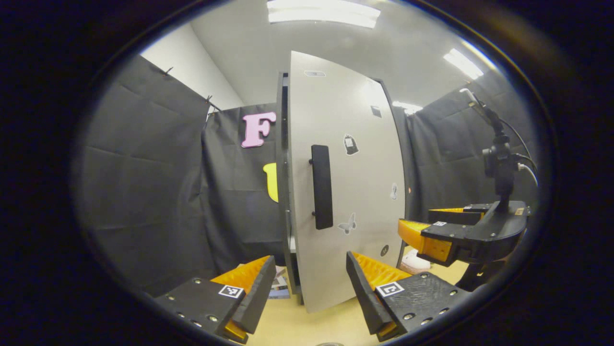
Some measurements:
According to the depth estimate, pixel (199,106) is 38.1 in from the camera.
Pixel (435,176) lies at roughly 35.7 in from the camera.
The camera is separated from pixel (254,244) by 37.5 in.
